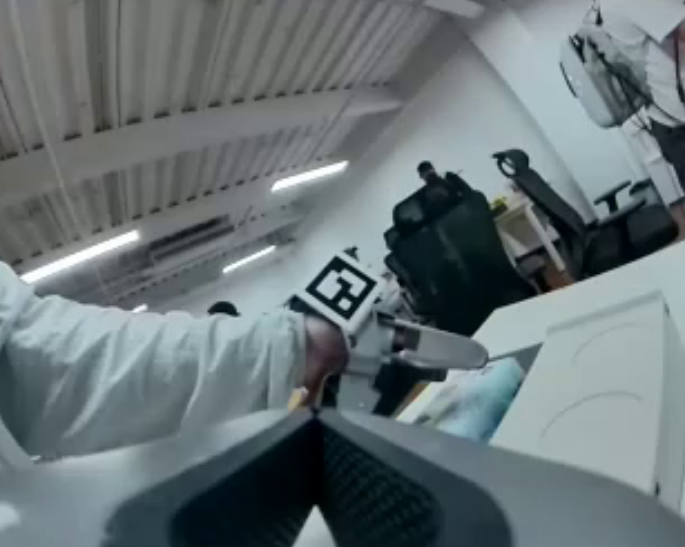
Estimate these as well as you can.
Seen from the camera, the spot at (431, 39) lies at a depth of 382.7cm.
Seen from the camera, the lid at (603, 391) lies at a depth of 22.2cm.
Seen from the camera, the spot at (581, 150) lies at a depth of 315.3cm.
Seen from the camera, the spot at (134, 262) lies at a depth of 402.6cm.
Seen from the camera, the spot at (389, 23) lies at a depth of 321.7cm.
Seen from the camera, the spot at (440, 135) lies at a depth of 424.5cm.
